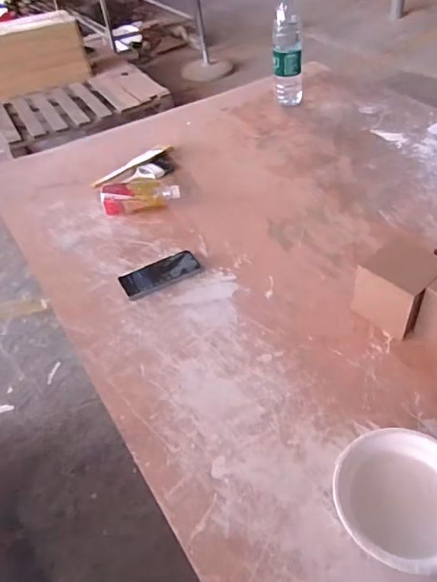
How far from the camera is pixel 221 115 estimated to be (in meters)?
1.485

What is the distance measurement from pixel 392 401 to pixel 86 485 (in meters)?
1.044

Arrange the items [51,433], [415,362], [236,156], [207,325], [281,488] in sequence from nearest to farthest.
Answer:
[281,488]
[415,362]
[207,325]
[236,156]
[51,433]

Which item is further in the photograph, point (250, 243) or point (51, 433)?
point (51, 433)

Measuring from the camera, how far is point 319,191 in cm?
112.8

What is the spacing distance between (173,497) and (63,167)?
102.0 cm

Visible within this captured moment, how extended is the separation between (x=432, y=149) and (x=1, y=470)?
5.096ft

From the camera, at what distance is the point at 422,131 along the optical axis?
4.175ft

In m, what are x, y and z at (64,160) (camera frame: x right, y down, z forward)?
(-0.433, -0.372, 1.361)

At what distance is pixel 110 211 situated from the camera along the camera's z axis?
113.1cm

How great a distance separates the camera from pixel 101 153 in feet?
4.512

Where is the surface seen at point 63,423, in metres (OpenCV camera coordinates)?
(-0.509, 0.440, 1.555)

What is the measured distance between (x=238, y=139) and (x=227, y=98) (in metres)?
0.408

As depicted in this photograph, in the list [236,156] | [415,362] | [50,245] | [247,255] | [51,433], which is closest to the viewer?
[415,362]

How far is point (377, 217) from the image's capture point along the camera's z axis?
3.377 feet

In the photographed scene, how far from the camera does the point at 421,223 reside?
991mm

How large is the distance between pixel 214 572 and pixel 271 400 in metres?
0.253

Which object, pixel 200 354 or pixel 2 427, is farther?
pixel 2 427

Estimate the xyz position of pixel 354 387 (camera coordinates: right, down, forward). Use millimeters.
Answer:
(219, 153, 709)

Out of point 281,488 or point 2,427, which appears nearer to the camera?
point 281,488

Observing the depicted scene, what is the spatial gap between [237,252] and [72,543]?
3.103ft

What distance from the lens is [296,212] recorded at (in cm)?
107.1

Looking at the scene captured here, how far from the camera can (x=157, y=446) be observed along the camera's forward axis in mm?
673
